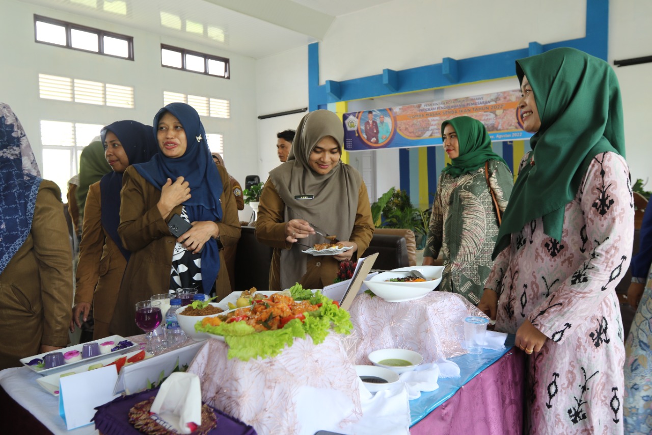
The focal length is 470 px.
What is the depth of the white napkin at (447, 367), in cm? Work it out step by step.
Edge pixels: (438, 368), (459, 368)
True size: about 5.6 cm
Apparent size = 459 - 438 = 21 px
Distance from the camera = focal length * true size / apparent size = 470 * 5.6 / 21 = 125.3 cm
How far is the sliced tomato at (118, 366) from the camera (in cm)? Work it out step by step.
Edge pixels: (126, 357), (116, 370)
True size: about 4.1 cm
Apparent size = sqrt((126 - 116)^2 + (370 - 357)^2) = 16 px
Distance from the camera = focal length * true size / apparent size = 470 * 4.1 / 16 = 120.4 cm
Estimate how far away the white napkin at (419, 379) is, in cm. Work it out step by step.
Edge pixels: (400, 381), (436, 364)
True size: about 9.8 cm
Apparent size = sqrt((436 - 400)^2 + (381 - 364)^2) = 40 px
Distance from the camera = focal length * true size / apparent size = 470 * 9.8 / 40 = 115.2 cm
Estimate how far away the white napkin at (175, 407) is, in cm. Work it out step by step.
Edge pixels: (181, 372), (181, 434)
True size: about 10.9 cm
Apparent size = 434 - 372 = 62 px
Distance from the camera = focal length * true size / apparent size = 470 * 10.9 / 62 = 82.6 cm
